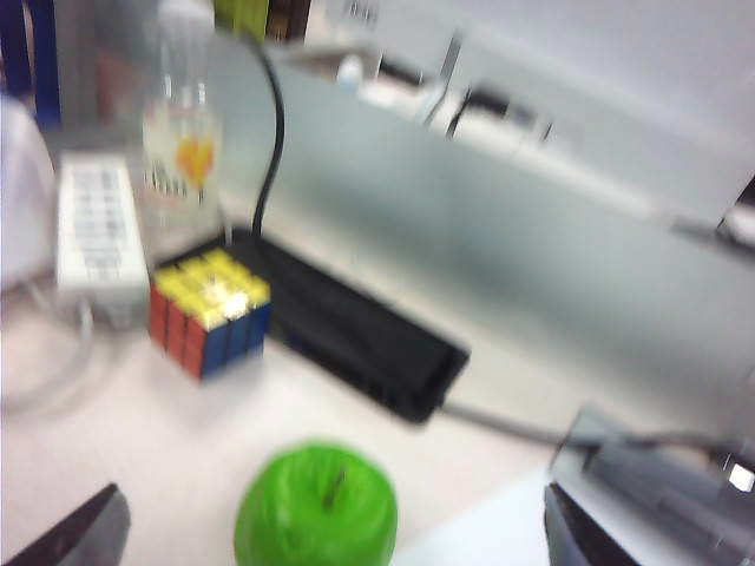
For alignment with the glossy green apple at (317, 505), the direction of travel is left.
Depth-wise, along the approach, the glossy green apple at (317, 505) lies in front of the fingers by 3.7 inches.
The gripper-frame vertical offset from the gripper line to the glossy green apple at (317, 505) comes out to 5.3 inches down.
